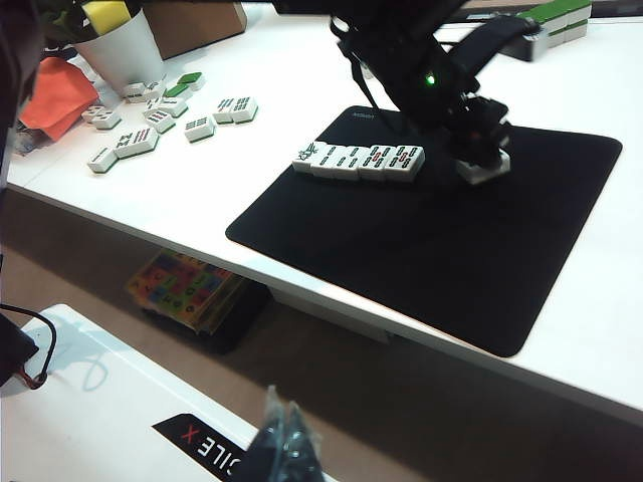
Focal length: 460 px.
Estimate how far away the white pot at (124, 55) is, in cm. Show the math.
Actual size ≈ 13.3 cm
Edge pixels: (97, 72), (155, 42)
Apparent size = √((155 − 97)² + (72 − 42)²) = 65 px
Depth = focal length × actual size / apparent size = 460 × 13.3 / 65 = 94.1 cm
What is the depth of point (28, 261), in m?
2.046
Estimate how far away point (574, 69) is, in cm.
59.3
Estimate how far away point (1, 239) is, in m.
2.255
